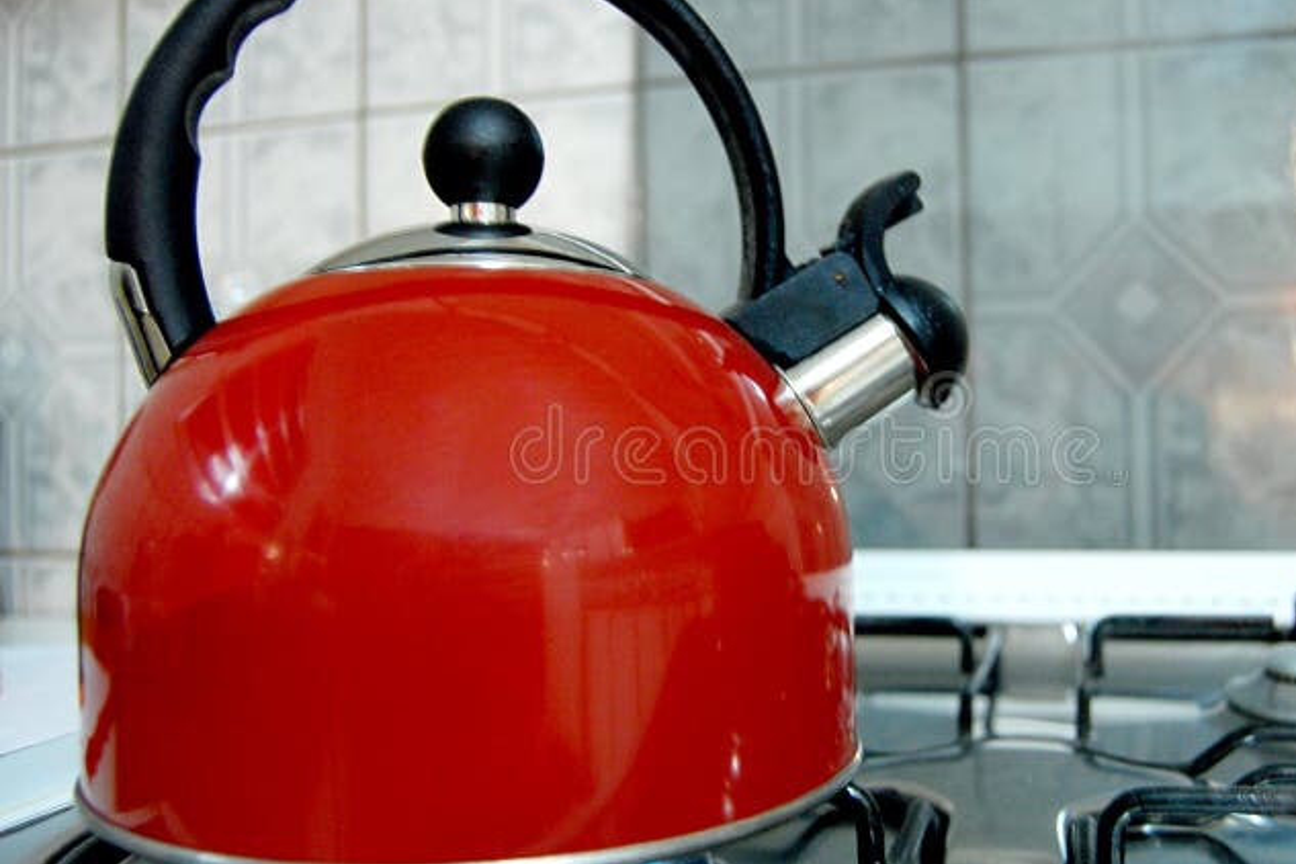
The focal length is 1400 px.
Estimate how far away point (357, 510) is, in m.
0.314
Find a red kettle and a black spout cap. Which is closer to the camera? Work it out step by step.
Red kettle: at (471, 494), depth ≈ 31.5 cm
Black spout cap: at (860, 297), depth ≈ 40.6 cm
Compare the depths: 31.5 < 40.6
Closer to the camera: red kettle
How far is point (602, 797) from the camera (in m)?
0.313
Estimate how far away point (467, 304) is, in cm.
34.4
